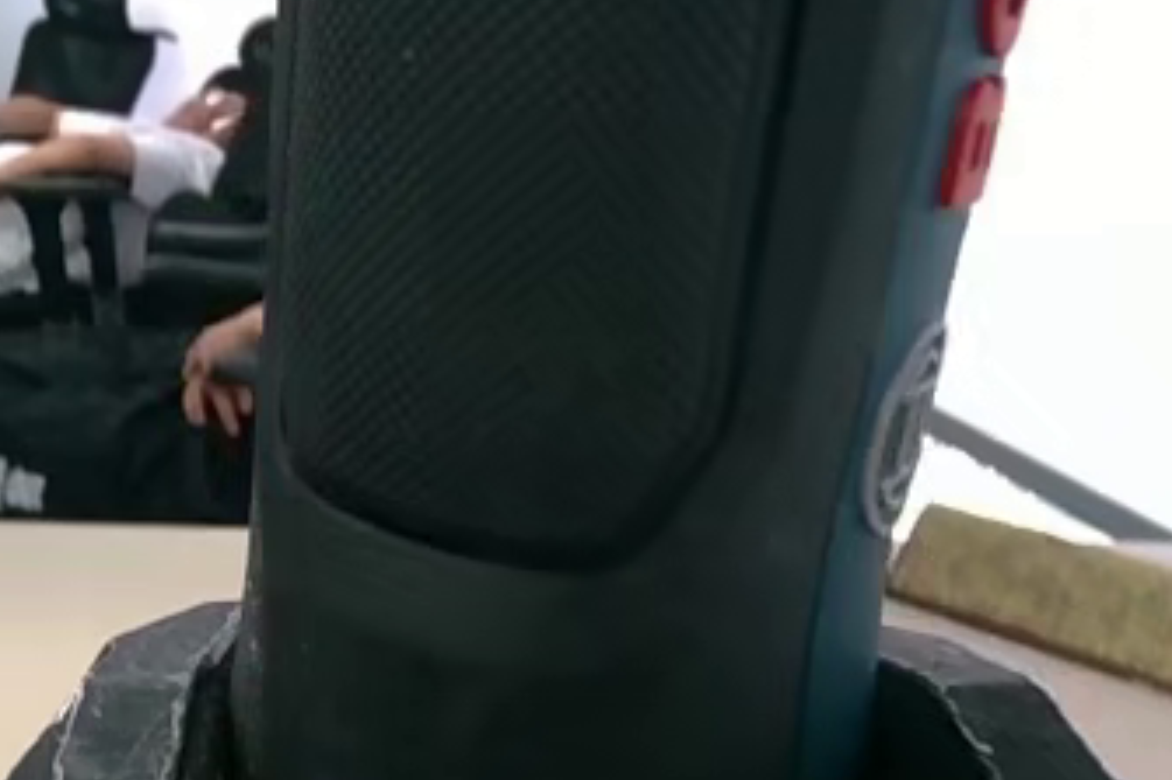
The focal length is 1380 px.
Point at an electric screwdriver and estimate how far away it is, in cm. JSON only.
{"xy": [645, 99], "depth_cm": 5.7}
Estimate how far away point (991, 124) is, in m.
0.064
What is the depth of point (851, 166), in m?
0.059
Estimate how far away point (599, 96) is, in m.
0.057
